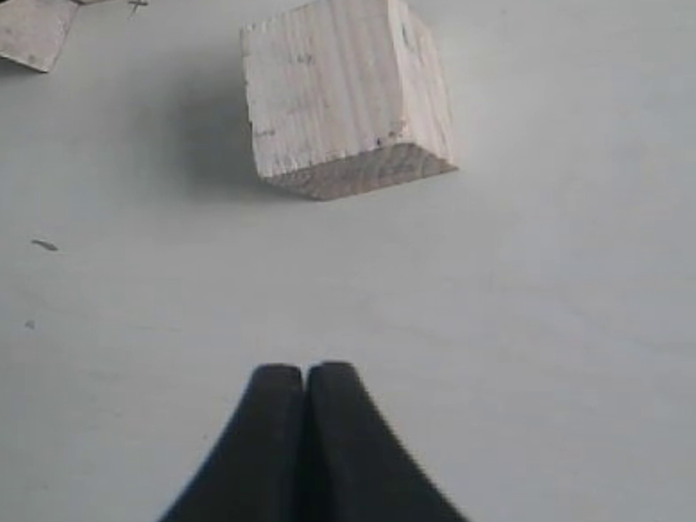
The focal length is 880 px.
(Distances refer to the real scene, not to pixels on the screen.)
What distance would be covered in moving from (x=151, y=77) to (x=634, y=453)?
8.64 inches

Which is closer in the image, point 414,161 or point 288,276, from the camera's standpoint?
point 414,161

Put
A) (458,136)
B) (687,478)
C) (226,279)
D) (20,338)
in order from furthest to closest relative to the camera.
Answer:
(20,338)
(226,279)
(458,136)
(687,478)

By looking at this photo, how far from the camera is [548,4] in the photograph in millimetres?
285

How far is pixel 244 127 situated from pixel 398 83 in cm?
9.2

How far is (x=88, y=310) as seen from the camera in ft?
1.138

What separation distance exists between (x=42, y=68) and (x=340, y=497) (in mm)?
322

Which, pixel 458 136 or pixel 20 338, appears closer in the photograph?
pixel 458 136

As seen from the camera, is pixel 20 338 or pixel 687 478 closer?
pixel 687 478

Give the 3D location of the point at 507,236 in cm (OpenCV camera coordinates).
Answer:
(5.1, -0.8, 28.5)

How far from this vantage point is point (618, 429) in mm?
268

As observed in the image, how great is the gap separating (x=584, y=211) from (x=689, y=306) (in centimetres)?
4.0

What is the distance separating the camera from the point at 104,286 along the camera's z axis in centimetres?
34.5

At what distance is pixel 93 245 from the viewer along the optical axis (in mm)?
348

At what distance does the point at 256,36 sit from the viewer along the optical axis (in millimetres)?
270

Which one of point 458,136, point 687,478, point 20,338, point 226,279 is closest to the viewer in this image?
point 687,478

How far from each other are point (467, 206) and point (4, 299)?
20.0 centimetres

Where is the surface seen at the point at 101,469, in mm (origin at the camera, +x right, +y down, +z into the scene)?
(-94, 79, 338)

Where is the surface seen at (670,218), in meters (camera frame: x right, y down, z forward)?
(0.094, -0.013, 0.267)

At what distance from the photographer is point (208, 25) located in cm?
33.6

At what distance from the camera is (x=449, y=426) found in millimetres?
287

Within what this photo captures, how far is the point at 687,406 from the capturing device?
0.262 meters

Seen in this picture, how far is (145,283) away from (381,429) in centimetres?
25.1
